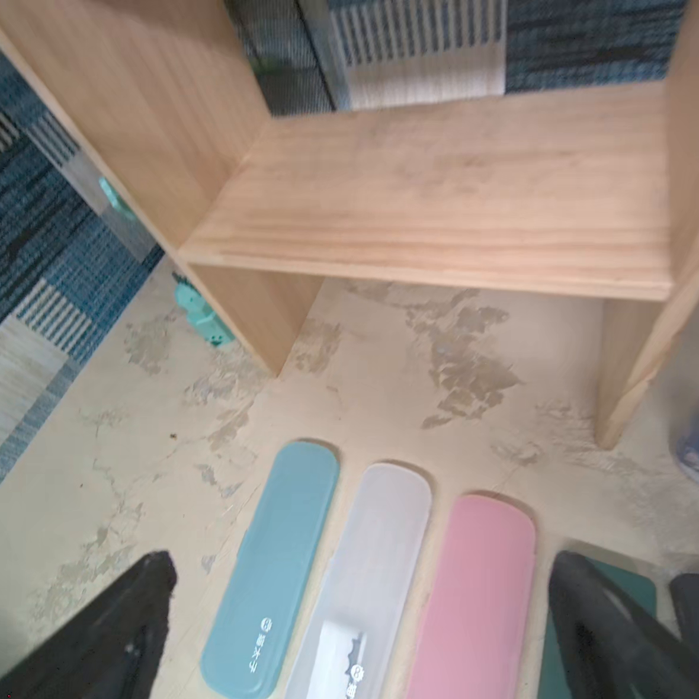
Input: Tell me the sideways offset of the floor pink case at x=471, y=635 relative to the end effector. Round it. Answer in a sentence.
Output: With respect to the gripper tips, the lateral displacement of the floor pink case at x=471, y=635 is 9 cm to the right.
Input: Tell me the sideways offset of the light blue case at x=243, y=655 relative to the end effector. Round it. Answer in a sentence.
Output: With respect to the gripper tips, the lateral displacement of the light blue case at x=243, y=655 is 11 cm to the left.
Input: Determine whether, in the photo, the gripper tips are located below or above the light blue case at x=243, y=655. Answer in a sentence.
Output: In the photo, the gripper tips are above the light blue case at x=243, y=655.
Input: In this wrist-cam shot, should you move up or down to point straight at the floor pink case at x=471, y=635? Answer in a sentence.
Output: To be aimed dead at the floor pink case at x=471, y=635, I should move in my camera view down.
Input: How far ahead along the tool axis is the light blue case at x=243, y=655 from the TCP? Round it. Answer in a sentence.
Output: Along the tool axis, the light blue case at x=243, y=655 sits beyond the tool tip by 15 cm.
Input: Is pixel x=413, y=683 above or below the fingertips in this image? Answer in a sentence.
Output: Pixel x=413, y=683 appears below the fingertips in the image.
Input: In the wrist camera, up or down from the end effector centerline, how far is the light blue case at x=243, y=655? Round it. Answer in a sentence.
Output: On the wrist cam picture, the light blue case at x=243, y=655 is away from where the fingers aim, vertically, by 31 cm down.
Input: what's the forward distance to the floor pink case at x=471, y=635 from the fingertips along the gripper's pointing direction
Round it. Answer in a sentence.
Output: For the fingertips to be even with the floor pink case at x=471, y=635, the arm must advance 14 cm.
